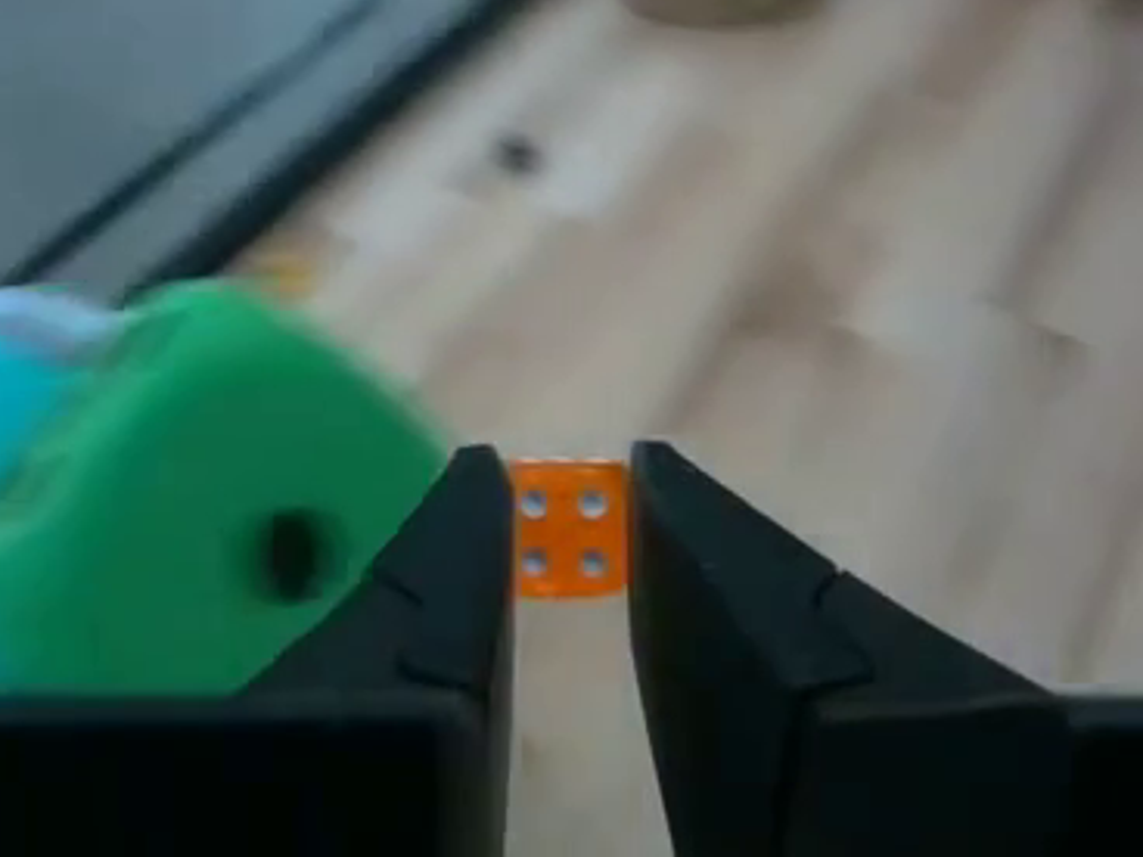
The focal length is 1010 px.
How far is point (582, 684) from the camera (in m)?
0.356
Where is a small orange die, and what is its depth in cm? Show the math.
Location: (563, 526)
Edges: (571, 461), (571, 597)
Size in pixels = 597 - 461 = 136 px
True size ≈ 1.4 cm
Depth = focal length × true size / size in pixels = 1010 × 1.4 / 136 = 10.4 cm
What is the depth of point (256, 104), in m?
2.107
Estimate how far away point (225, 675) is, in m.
0.164
